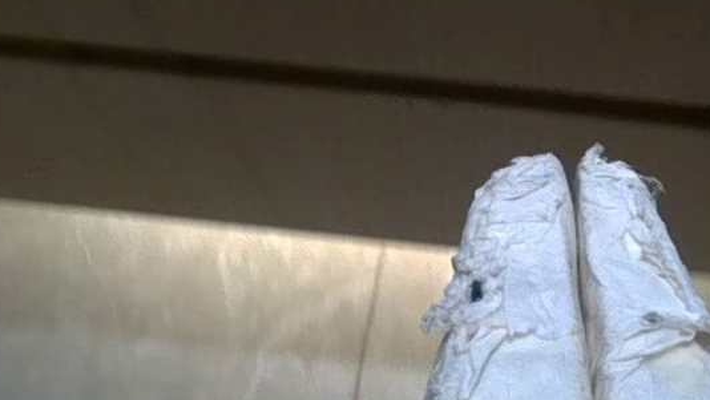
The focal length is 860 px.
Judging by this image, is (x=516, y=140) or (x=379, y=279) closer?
(x=516, y=140)

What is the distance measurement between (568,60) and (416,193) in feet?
0.760

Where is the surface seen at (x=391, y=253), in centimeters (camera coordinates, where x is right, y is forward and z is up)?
(4.7, 106.6, -6.6)

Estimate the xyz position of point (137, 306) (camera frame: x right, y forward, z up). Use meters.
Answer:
(-0.257, 1.080, -0.130)

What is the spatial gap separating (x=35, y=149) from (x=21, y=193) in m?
0.106

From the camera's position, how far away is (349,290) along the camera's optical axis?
3.452 ft

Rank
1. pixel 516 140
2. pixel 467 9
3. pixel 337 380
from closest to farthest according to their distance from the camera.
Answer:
1. pixel 467 9
2. pixel 516 140
3. pixel 337 380

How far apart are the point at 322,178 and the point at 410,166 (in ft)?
0.283

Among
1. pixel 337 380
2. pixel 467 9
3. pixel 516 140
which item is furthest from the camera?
pixel 337 380

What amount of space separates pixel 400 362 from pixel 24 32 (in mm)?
547

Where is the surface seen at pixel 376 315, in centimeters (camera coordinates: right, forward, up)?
(2.8, 103.2, -13.9)

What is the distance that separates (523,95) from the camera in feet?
1.959

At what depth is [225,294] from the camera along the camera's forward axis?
1.072 meters

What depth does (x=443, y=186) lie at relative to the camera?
72.5cm

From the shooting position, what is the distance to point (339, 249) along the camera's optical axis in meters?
1.076

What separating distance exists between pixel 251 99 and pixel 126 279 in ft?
1.666

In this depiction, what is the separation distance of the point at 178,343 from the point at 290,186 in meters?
0.363

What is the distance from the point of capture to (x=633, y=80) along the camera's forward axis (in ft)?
1.830

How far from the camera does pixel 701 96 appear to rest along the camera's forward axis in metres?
0.558

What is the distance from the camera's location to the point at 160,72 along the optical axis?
25.83 inches

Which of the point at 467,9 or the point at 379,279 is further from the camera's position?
the point at 379,279

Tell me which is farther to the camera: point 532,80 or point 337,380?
point 337,380

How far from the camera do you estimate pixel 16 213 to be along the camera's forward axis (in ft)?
3.793
